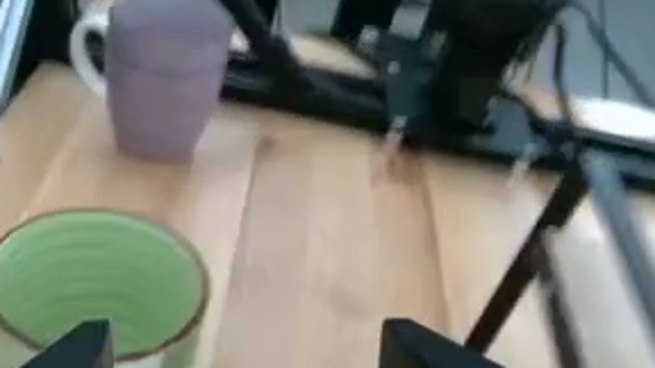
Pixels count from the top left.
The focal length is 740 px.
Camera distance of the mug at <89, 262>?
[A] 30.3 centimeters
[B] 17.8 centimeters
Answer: A
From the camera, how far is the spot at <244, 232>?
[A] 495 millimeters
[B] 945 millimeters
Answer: A
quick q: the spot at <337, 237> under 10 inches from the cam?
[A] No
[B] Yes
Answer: A
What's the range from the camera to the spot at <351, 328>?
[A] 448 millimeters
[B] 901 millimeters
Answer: A
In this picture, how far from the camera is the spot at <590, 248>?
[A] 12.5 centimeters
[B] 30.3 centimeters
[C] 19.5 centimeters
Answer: B
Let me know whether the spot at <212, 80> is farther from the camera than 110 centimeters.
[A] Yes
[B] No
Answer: B
